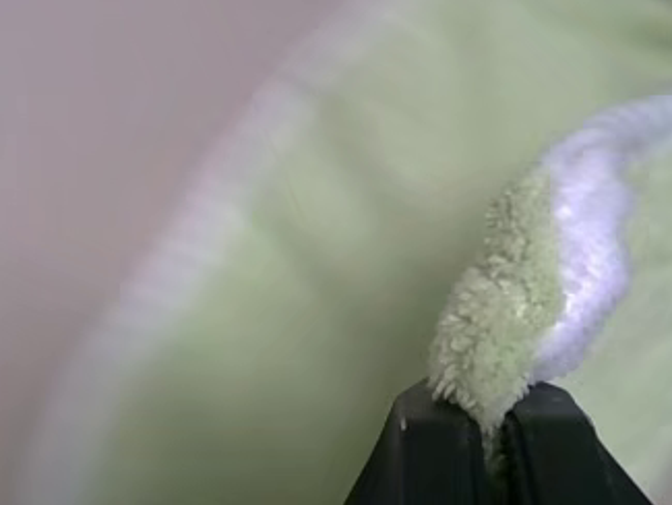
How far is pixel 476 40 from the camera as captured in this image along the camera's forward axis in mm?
283

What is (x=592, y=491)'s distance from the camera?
66 millimetres

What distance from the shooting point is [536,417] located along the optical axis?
2.90 inches

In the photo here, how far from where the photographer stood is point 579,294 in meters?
0.084
